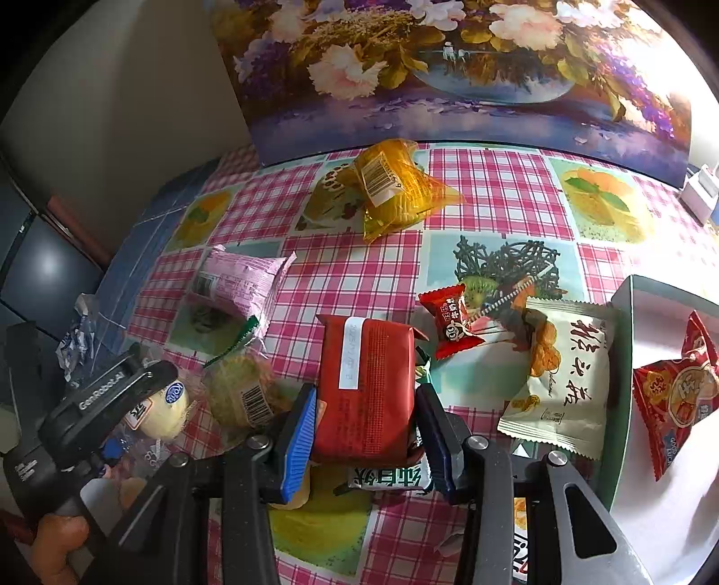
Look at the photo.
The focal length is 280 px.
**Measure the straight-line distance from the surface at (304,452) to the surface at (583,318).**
155mm

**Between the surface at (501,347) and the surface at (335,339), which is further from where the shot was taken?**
The surface at (501,347)

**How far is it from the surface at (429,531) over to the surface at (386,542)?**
25mm

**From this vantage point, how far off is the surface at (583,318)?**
120mm

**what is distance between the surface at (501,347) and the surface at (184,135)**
654mm

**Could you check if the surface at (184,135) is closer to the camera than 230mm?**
No

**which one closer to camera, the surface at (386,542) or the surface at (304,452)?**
The surface at (304,452)

